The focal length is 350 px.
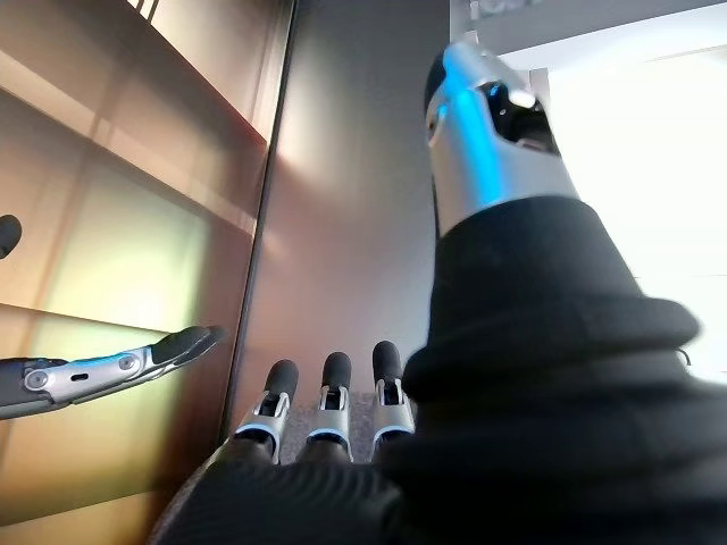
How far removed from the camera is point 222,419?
1.303 metres

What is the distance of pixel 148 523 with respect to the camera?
1029 mm

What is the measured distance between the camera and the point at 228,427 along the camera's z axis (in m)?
1.308
